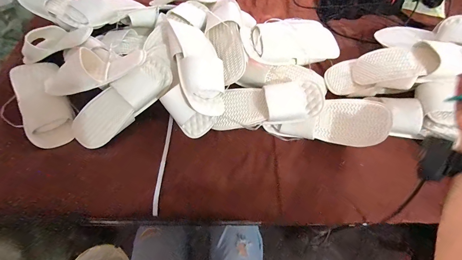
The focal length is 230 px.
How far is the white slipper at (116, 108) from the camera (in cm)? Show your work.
Edge pixels: (75, 139), (169, 62)
Actual size parallel to the image plane ≈ 27.2 cm
Apparent size = √((169 - 75)² + (139 - 62)²) = 122 px
Depth = focal length · actual size / apparent size = 230 · 27.2 / 122 = 51.3 cm
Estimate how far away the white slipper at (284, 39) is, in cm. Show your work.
Edge pixels: (242, 42), (337, 42)
Actual size parallel to the image plane ≈ 23.8 cm
Apparent size = 337 - 242 = 95 px
Depth = focal length · actual size / apparent size = 230 · 23.8 / 95 = 57.6 cm
